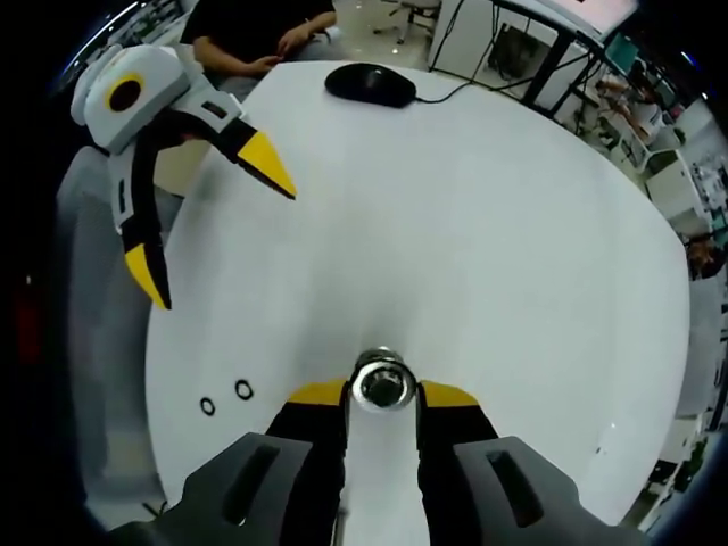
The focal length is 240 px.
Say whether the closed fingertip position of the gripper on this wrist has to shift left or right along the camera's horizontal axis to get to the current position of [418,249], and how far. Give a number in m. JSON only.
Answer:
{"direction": "right", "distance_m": 0.033}

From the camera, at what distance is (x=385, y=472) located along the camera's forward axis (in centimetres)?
15.9

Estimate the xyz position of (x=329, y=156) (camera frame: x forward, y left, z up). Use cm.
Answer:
(21.1, 4.2, 11.9)

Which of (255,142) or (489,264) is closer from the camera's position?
(255,142)

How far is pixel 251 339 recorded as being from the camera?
178 mm

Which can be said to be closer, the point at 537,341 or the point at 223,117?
the point at 223,117

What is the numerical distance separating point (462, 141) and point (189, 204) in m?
0.31

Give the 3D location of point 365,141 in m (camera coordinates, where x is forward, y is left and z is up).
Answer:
(0.216, 0.007, 0.138)

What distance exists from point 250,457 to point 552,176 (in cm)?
35.4

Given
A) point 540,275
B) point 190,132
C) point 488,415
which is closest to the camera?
point 190,132

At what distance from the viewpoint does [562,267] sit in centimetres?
19.6

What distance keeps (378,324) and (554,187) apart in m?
0.26

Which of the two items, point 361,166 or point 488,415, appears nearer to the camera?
point 488,415

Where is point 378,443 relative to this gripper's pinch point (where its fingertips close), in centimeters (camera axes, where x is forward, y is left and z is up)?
(3.9, -0.1, -7.3)

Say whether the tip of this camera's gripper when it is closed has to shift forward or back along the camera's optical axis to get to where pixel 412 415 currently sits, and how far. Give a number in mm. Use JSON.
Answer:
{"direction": "forward", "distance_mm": 44}

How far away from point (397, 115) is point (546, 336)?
278 mm

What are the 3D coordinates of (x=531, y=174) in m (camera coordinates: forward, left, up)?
(0.216, -0.184, 0.120)

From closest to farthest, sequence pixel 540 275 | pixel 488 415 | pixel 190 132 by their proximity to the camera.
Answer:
pixel 190 132, pixel 488 415, pixel 540 275

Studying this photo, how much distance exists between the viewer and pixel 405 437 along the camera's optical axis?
0.545 feet

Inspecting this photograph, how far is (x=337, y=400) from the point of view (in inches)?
3.27

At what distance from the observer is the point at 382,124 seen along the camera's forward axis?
0.726 ft

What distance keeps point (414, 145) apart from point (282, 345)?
224mm

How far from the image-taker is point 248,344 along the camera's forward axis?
177 mm

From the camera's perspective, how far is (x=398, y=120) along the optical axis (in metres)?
0.22

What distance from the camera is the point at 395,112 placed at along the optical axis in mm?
226

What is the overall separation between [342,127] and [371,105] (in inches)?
2.03

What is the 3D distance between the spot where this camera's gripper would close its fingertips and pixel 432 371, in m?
0.07
